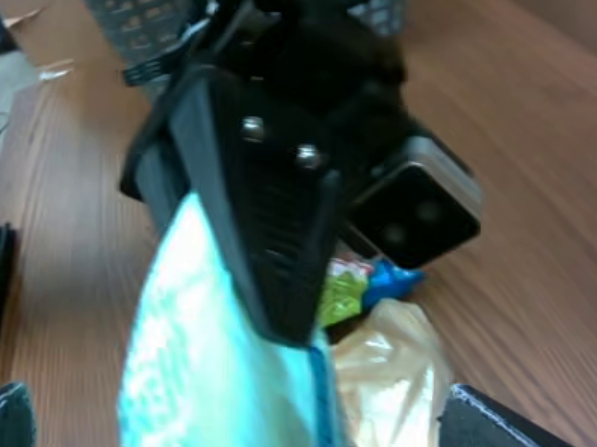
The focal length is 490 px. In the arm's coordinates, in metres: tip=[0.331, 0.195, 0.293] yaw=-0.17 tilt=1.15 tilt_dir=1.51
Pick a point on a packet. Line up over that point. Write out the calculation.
Packet: at (215, 369)
Where the gripper would land: (244, 427)
Gap right in the image ≈ -0.006 m
Gap up in the image ≈ 0.012 m
Image right, in the arm's axes = (cos(yaw), sin(yaw)) = (cos(-0.17), sin(-0.17)) = (0.986, -0.169)
Image up, in the arm's axes = (-sin(yaw), cos(yaw)) = (0.169, 0.986)
Move = gap right × image right + gap up × image up = -0.006 × (0.986, -0.169) + 0.012 × (0.169, 0.986) = (-0.004, 0.013) m
New position = tip + move = (0.331, 0.195) + (-0.004, 0.013) = (0.327, 0.208) m
Length of the move = √((-0.004)² + 0.013²) = 0.014 m
Lined up to begin with (within 0.02 m)? 0.014 < 0.02, so yes
